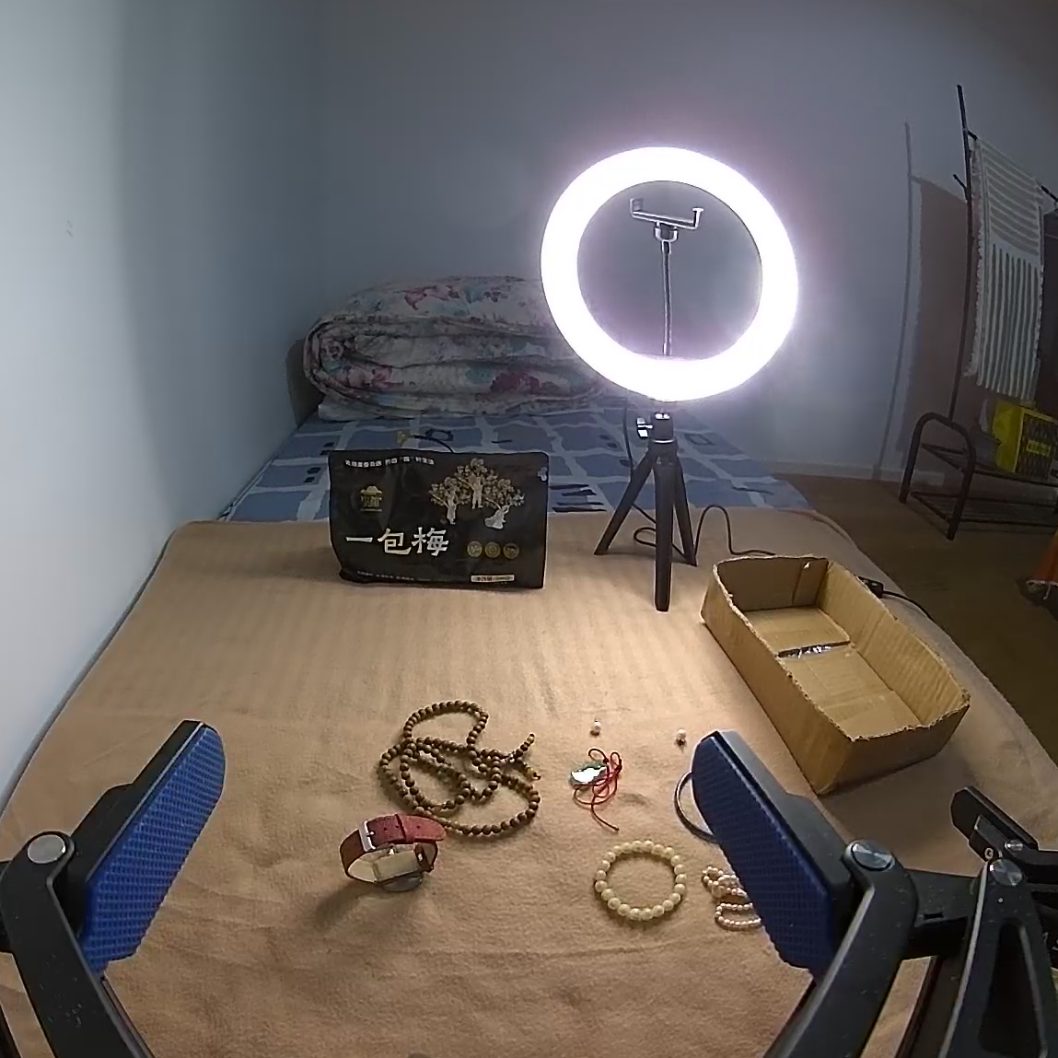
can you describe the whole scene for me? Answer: a bed is covered with a tan blanket, and on it are a watch with a red strap, beaded jewelry, a small pendant on a red cord, an open cardboard box and a black bag with chinese writing. a lit ring light stands on a small tripod, with a folded floral quilt behind it. blue-padded gripper fingers show at the bottom, and a dark rack with a striped cloth is off to the right.
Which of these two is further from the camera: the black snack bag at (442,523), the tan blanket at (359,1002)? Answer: The black snack bag.
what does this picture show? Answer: it shows a gripper facing a bed where jewelry, a watch, a cardboard box and a black bag are set out near a bright ring light.
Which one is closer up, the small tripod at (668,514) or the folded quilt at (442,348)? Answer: The small tripod.
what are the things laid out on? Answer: they're on a tan blanket spread over a bed.
